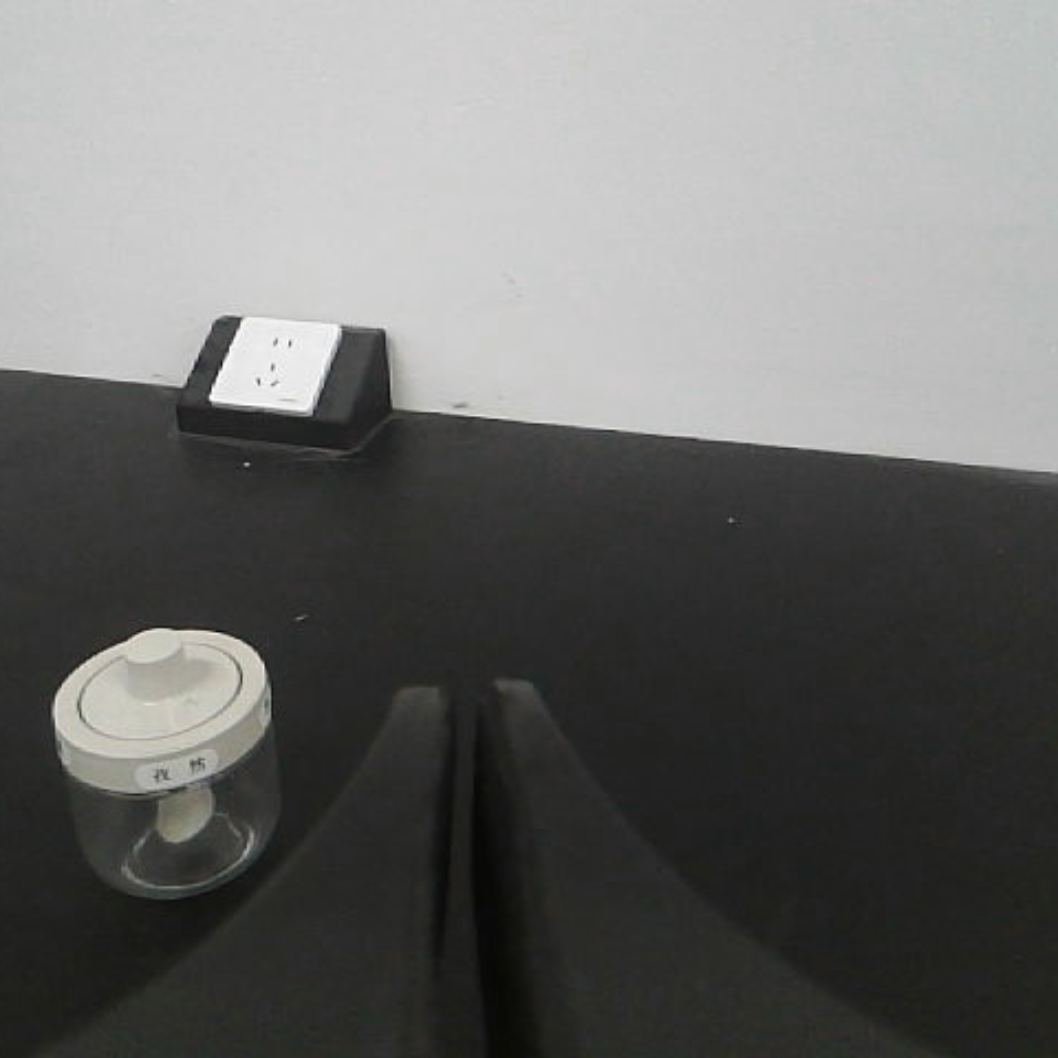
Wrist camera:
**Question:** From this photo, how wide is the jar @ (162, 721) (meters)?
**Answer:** I'd say 0.077 m.

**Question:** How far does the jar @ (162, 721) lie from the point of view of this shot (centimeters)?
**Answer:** Estimated at 40.5 cm.

